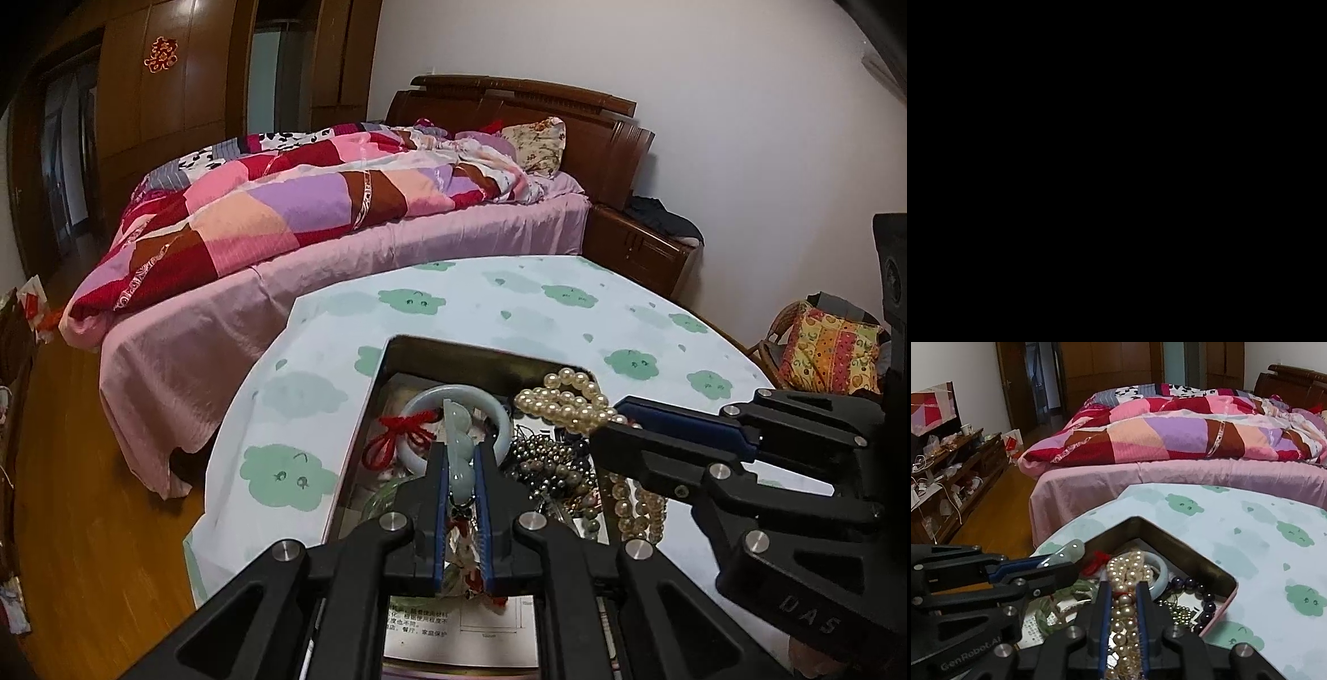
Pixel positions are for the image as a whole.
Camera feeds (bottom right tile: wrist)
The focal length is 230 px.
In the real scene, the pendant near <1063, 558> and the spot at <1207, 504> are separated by 27 centimeters, point to point.
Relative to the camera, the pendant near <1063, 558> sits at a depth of 16 centimeters.
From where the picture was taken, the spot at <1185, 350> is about 298 centimeters away.
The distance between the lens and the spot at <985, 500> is 168 centimeters.
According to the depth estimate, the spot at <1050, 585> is 13 centimeters from the camera.
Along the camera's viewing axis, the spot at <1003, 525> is 138 centimeters out.
